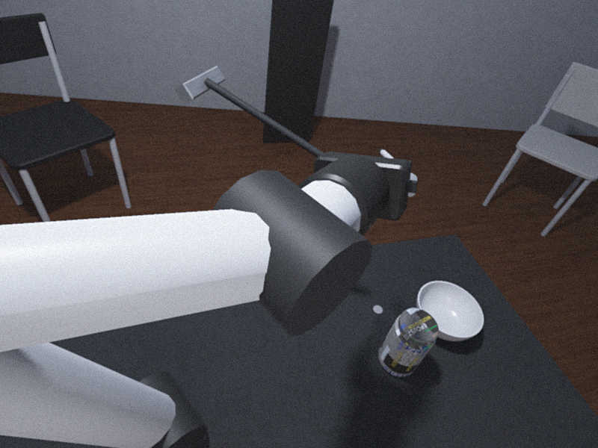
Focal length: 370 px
### What distance is the jar @ (408, 342) from the camera at?
A: 58.0 cm
B: 32.4 cm
A

### Straight-line distance, the bowl @ (451, 310) to the jar @ (408, 342)?
A: 42.3 cm
B: 12.3 cm
C: 6.6 cm
D: 22.8 cm
D

### How much distance separates the camera from the surface at (199, 228)?
A: 9.6 cm
B: 20.9 cm
C: 4.4 cm
D: 45.4 cm
B

### How far are the surface at (469, 328) and the surface at (51, 331) from each other?
A: 105.1 cm
B: 223.6 cm
C: 72.0 cm
D: 153.3 cm
C

### Now determine: the bowl @ (451, 310) or the surface at (51, 331), which is farther from the camera?
A: the surface at (51, 331)
B: the bowl @ (451, 310)
B

### Looking at this photo, what's the depth of the surface at (274, 296)?
A: 22.0 cm
B: 13.3 cm
A

### Which of the two, the surface at (469, 328) or the surface at (65, 343), is further from the camera?
A: the surface at (469, 328)
B: the surface at (65, 343)
A

